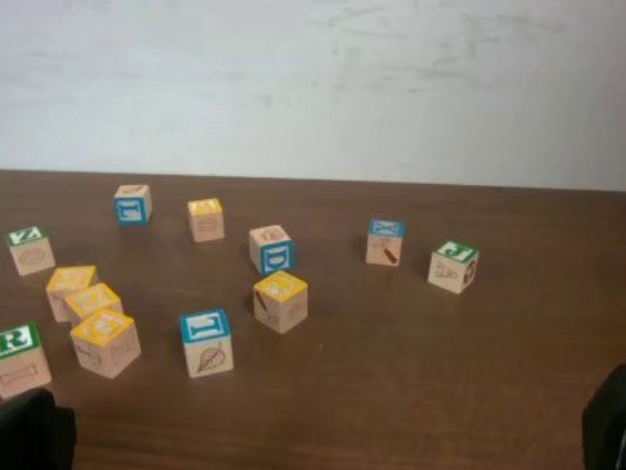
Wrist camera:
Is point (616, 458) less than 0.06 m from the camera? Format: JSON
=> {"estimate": false}
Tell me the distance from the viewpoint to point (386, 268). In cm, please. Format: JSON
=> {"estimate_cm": 45.6}
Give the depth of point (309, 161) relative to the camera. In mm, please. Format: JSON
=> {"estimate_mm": 623}
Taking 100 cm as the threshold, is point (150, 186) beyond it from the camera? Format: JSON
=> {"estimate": false}
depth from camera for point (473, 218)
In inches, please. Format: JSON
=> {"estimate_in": 21.6}
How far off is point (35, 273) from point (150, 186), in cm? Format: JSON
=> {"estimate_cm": 20.0}
